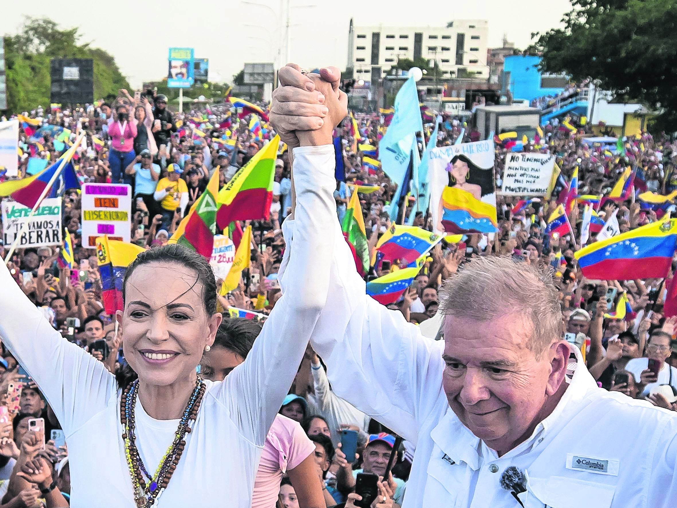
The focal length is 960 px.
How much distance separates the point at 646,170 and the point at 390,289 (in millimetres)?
19936

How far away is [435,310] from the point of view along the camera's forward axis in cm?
870

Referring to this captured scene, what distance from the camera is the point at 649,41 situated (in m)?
26.3

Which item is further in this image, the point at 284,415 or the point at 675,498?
the point at 284,415

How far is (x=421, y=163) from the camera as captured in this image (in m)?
12.2

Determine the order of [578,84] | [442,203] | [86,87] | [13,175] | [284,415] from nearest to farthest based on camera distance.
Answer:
[284,415], [442,203], [13,175], [578,84], [86,87]

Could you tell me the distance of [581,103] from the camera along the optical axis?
57.5m

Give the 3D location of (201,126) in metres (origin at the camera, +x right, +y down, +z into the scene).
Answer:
(-7.58, -7.06, 52.96)

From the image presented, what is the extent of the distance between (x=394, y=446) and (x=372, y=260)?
6.82 metres

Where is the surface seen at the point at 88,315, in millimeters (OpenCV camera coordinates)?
(-2518, 621, 9574)

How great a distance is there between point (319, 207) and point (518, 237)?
11.9m

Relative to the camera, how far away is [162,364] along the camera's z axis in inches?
84.2

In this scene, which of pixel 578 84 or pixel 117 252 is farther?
pixel 578 84

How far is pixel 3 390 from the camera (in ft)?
22.9

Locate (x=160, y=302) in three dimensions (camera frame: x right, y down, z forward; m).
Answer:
(-0.41, 0.11, 2.17)

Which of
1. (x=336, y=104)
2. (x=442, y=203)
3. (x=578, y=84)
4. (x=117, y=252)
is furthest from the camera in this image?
(x=578, y=84)

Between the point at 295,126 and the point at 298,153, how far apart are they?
69 mm

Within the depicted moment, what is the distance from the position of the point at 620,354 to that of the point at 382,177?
18238 mm

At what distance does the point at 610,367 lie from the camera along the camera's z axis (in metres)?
8.34

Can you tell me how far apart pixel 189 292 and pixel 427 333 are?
3.37 meters

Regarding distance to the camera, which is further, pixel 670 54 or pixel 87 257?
pixel 670 54

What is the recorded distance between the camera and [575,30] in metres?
29.6

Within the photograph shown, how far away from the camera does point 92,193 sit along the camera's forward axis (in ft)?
31.4
